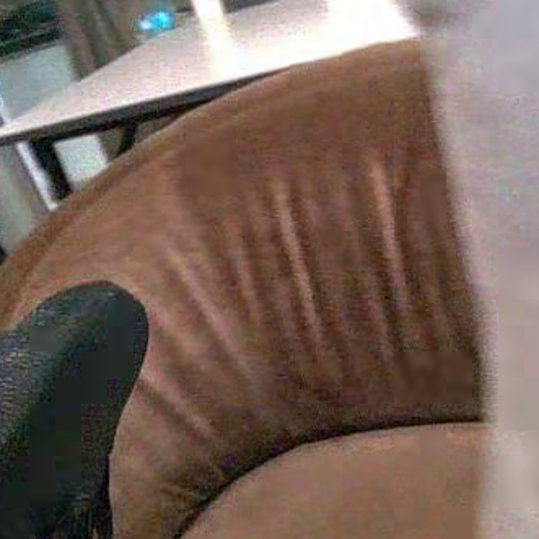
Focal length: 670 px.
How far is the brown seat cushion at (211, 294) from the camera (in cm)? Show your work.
Physical span ~ 37.0 cm
Endpoints: (142, 146), (285, 450)
Apparent span = sqrt((285 - 142)**2 + (450 - 146)**2) = 336 px
Distance from the camera = focal length * physical span / apparent span = 670 * 37.0 / 336 = 73.8 cm
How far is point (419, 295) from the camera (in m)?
0.659
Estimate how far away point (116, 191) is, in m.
0.694
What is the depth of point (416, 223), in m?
0.649
